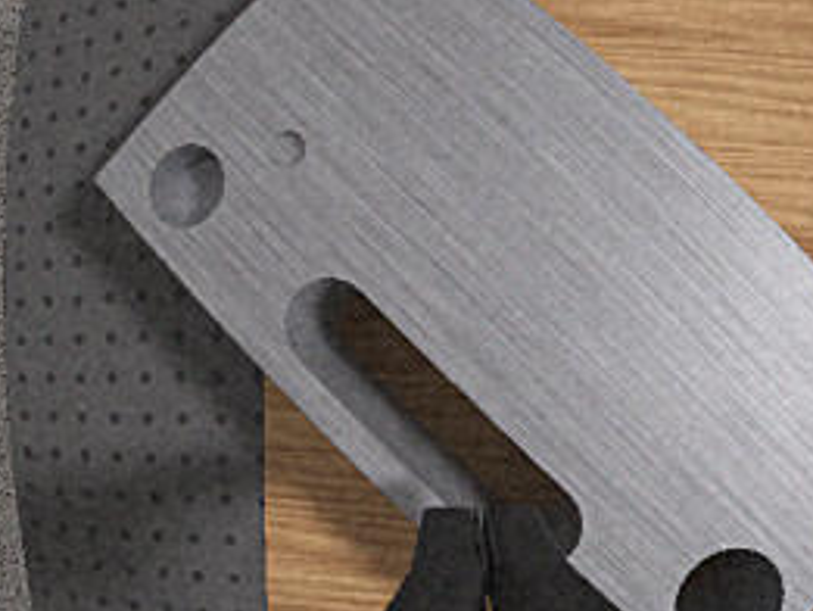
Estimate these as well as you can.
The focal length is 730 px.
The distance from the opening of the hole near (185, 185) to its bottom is 1.7 cm.
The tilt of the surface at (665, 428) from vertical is 90°.
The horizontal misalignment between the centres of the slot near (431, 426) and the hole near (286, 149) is 7.6 cm.
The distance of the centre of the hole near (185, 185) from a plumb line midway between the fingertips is 10.8 cm.
